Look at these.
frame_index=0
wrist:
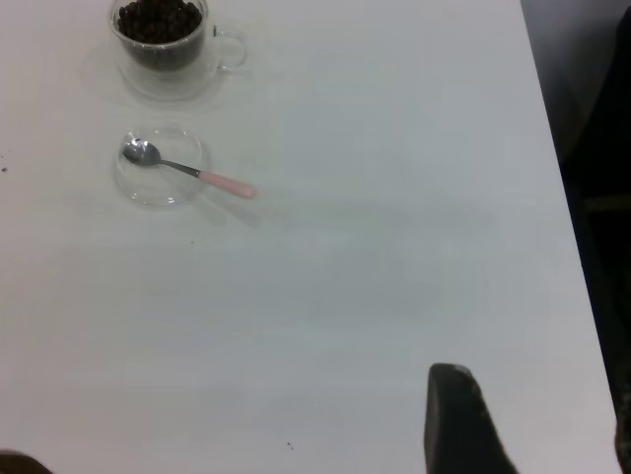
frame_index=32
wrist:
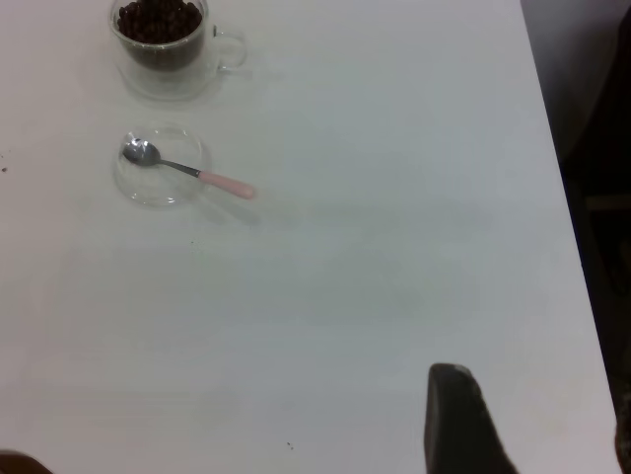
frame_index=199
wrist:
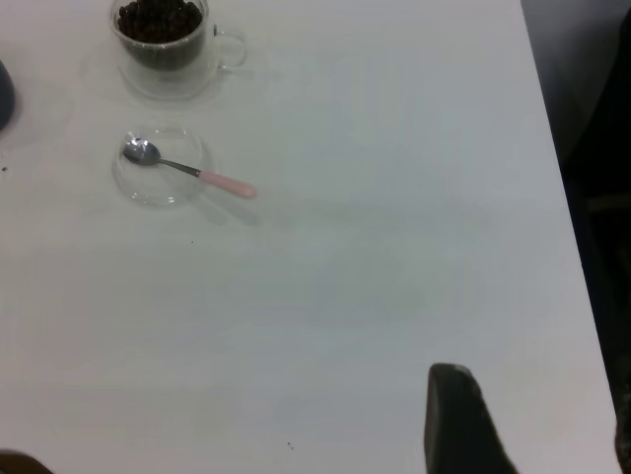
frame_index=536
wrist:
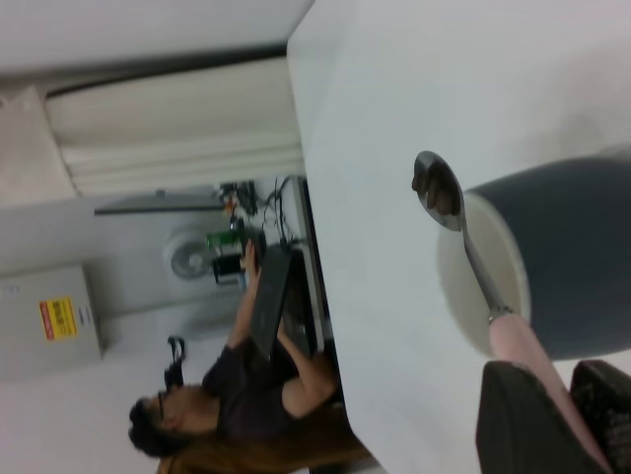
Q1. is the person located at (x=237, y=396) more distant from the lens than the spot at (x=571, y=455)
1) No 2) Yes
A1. 2

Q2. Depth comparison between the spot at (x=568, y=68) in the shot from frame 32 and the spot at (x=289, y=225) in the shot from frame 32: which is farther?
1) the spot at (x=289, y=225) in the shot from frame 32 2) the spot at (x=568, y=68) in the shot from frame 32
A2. 2

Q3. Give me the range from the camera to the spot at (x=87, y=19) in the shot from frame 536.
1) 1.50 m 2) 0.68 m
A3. 2

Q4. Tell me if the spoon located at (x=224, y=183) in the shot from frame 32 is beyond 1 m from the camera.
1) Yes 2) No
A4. 2

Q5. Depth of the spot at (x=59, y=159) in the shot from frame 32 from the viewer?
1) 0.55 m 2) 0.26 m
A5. 1

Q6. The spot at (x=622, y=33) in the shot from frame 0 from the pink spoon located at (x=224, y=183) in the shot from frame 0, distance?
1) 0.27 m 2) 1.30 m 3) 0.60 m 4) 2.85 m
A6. 3

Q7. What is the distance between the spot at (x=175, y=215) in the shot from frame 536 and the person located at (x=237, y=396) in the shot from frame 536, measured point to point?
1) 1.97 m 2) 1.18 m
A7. 2

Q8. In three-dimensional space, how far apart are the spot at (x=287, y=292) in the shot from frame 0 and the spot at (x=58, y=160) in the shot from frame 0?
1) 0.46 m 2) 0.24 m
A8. 2

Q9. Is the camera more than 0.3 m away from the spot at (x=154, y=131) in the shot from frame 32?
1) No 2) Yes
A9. 2

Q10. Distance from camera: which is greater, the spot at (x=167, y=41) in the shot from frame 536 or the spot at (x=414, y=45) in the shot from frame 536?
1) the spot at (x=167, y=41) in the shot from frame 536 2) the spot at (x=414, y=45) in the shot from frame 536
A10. 1

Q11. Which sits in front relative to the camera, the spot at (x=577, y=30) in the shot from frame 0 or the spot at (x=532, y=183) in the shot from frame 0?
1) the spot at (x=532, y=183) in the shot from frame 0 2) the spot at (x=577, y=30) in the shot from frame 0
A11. 1

